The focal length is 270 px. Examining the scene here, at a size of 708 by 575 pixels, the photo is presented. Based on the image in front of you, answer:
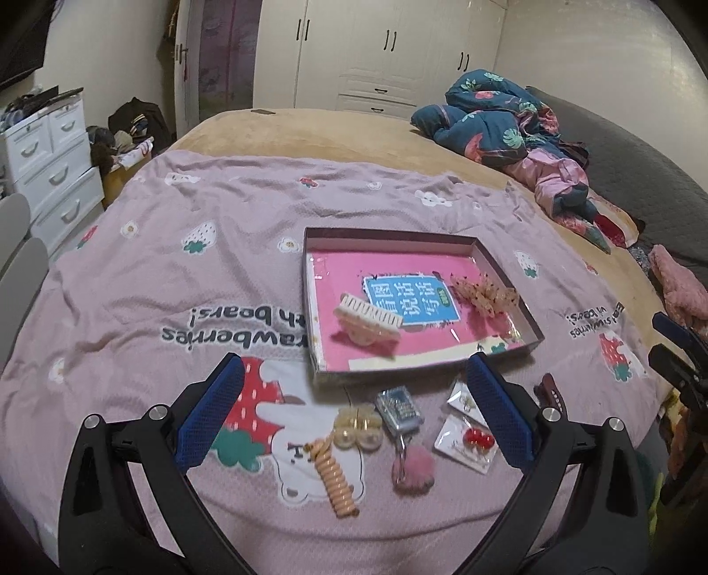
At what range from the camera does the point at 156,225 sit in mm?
365

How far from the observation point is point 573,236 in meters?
0.707

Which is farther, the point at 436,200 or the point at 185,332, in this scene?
the point at 436,200

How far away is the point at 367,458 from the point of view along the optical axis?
206 mm

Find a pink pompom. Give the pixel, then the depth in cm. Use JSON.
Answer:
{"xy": [418, 469], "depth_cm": 18.0}

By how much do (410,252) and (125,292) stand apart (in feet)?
1.427

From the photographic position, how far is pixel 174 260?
323 millimetres

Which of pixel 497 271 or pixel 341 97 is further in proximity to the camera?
pixel 341 97

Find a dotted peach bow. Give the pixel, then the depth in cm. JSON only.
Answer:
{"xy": [484, 292], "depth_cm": 36.2}

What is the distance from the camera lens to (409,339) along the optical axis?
1.029 feet

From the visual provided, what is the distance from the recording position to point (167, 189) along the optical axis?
453 millimetres

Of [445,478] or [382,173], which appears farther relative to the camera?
[382,173]

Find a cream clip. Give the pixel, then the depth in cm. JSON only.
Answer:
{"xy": [359, 428], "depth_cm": 21.3}

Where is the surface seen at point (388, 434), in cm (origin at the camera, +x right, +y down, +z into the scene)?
(3.2, 14.3, 22.6)

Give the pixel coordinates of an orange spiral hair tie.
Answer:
[334,479]

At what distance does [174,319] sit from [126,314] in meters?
0.072

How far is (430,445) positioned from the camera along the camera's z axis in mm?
220

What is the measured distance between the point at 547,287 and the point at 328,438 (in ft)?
1.527

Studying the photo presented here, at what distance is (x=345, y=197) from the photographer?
1.692 feet

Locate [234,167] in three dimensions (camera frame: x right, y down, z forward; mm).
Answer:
(-283, -272, 561)

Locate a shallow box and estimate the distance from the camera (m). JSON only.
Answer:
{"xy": [471, 262], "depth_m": 0.454}

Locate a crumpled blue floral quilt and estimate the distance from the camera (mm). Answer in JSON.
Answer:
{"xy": [500, 115], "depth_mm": 958}

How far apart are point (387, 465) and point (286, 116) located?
1.410 m
